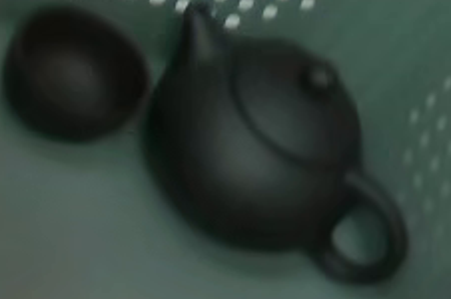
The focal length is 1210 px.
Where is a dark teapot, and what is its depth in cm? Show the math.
Pixel: (254, 134)
Edges: (155, 100), (386, 193)
Size in pixels = √((386 − 155)² + (193 − 100)²) = 249 px
Real size ≈ 8.6 cm
Distance from the camera = focal length × real size / size in pixels = 1210 × 8.6 / 249 = 41.8 cm
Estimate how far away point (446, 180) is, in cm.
42.1
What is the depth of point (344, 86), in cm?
42.6
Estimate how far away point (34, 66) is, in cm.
39.0
